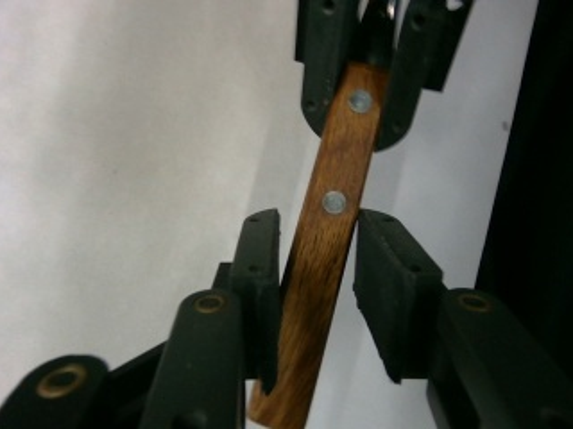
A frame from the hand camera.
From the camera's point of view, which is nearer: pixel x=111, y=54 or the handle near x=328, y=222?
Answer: The handle near x=328, y=222.
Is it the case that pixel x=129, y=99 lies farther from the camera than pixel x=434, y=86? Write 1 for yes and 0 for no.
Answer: 1
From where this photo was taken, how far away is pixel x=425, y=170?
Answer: 0.142 m.
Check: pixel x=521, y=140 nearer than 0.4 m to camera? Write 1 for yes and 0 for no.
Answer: 1
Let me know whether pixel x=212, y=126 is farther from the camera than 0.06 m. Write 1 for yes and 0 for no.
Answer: 1
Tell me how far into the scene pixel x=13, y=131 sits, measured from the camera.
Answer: 0.160 m.
